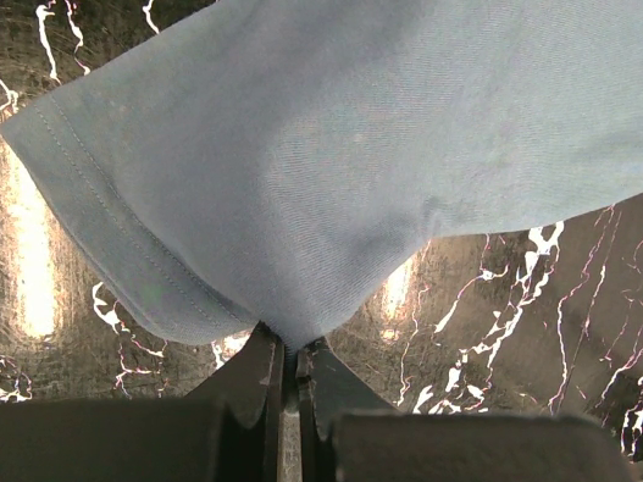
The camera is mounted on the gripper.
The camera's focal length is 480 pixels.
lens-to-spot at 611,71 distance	0.217 metres
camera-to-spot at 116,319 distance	0.187 metres
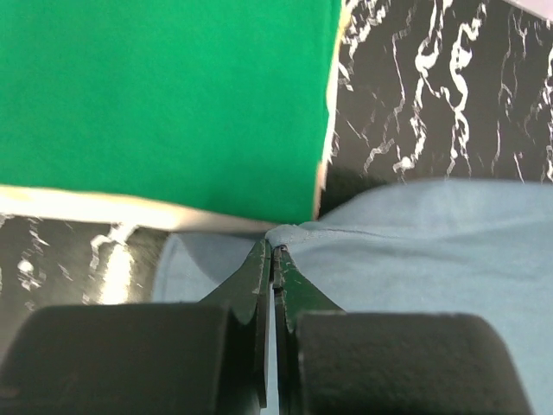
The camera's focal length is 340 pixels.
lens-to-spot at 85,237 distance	0.235 metres
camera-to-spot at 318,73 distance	0.235 metres
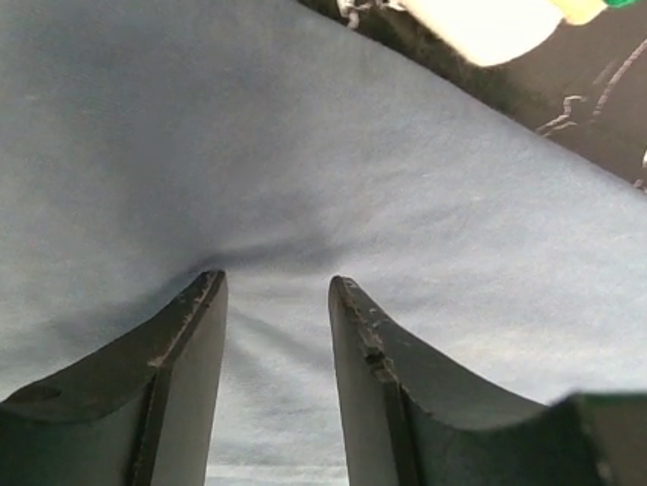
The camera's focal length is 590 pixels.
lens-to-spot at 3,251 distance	0.126 metres
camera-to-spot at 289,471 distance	0.194 metres
